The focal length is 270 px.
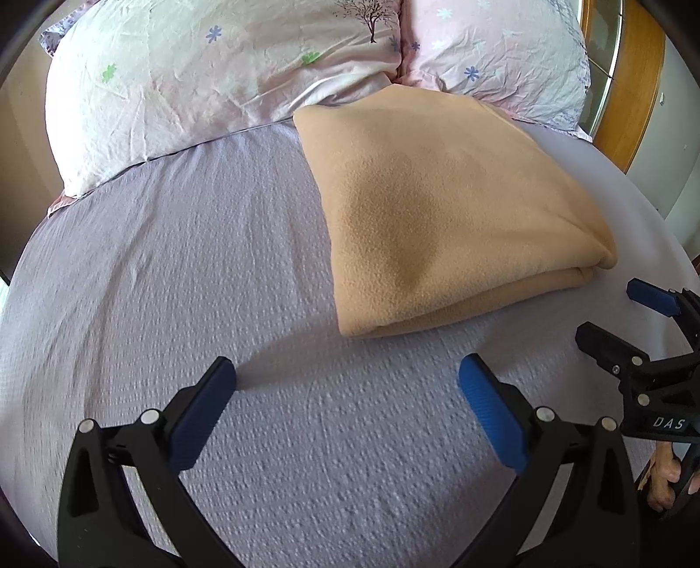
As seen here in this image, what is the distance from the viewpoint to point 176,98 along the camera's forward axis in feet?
0.620

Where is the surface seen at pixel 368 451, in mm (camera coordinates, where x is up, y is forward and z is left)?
(-64, 90, -8)

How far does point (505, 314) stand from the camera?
0.127 m

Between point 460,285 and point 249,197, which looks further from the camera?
point 249,197

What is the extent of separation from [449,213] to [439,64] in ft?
1.049

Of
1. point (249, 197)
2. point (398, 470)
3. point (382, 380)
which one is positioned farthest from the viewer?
point (249, 197)

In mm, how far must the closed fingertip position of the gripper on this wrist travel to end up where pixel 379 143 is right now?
114

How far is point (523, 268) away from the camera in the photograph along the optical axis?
0.106 meters

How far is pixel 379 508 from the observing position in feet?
0.250

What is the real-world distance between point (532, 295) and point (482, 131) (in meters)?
0.132

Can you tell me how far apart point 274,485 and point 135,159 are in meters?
0.355

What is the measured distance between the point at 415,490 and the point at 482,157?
180 mm

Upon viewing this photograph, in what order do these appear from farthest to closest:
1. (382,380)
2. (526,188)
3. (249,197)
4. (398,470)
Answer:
1. (249,197)
2. (526,188)
3. (382,380)
4. (398,470)

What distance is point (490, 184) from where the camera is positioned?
12.8 cm

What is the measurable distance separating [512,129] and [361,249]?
202mm

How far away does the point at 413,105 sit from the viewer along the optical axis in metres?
0.202

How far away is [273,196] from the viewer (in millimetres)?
178

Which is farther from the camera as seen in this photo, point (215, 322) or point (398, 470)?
point (215, 322)

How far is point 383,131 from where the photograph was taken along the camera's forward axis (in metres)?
0.144

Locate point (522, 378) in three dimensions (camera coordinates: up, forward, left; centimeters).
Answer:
(-4.4, 10.5, -8.4)

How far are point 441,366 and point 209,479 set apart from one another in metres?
0.113

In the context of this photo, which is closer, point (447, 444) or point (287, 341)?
point (447, 444)

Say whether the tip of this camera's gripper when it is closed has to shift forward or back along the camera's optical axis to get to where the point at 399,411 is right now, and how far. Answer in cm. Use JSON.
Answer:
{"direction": "back", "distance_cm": 3.2}

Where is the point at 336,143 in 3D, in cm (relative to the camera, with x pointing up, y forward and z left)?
(8.3, 14.1, 0.7)

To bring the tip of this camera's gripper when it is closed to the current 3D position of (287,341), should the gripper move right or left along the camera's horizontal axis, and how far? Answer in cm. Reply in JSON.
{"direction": "left", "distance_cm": 2.7}

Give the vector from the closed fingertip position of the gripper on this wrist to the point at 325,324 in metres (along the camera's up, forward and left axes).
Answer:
(0.017, -0.009, 0.010)

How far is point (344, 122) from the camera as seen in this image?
0.156 metres
